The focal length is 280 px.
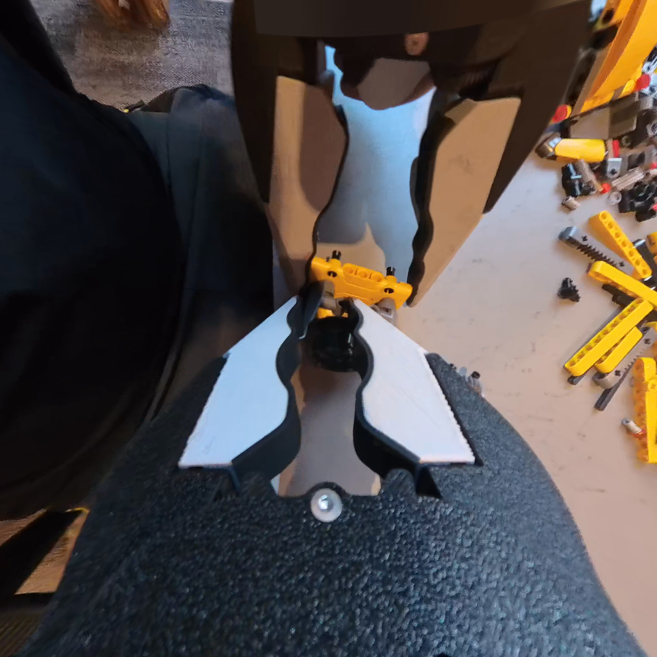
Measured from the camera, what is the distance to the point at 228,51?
85.8cm

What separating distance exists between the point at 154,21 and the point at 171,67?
5.25 inches

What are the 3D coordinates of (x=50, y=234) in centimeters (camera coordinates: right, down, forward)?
(-14.9, -5.1, 14.8)

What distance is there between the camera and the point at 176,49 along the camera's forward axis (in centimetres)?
84.2

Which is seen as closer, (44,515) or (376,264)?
(376,264)

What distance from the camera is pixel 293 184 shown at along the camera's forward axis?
107 millimetres

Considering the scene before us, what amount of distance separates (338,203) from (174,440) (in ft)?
0.53

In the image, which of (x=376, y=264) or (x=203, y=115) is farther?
(x=203, y=115)

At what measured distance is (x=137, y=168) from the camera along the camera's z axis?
0.23 meters

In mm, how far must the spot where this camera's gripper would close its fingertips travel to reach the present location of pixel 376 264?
50

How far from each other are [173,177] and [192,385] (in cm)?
25.2

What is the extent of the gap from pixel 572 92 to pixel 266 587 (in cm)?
27.2

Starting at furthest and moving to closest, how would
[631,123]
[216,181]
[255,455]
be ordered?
1. [216,181]
2. [631,123]
3. [255,455]

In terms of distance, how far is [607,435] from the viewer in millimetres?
191

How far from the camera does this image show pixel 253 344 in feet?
0.33

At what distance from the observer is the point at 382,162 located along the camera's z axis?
0.18 m

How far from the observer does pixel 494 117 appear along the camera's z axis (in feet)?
0.30

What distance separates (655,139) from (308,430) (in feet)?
1.04

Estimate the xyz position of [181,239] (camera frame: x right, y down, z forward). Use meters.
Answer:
(-0.135, -0.082, 0.254)

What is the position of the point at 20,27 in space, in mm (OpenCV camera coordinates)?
(-305, -297, 272)

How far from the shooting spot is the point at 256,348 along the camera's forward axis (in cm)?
9.8

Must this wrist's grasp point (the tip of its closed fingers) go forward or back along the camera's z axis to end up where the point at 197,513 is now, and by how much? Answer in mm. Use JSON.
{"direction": "back", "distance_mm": 103}

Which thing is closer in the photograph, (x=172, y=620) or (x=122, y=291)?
(x=172, y=620)

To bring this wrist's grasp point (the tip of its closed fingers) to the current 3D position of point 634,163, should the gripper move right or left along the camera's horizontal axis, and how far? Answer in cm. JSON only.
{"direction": "right", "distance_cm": 21.8}

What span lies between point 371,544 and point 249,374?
0.184ft

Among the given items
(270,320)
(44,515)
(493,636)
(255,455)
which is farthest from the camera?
(44,515)

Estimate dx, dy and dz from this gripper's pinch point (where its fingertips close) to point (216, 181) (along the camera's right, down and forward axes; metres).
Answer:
(-0.106, -0.126, 0.110)
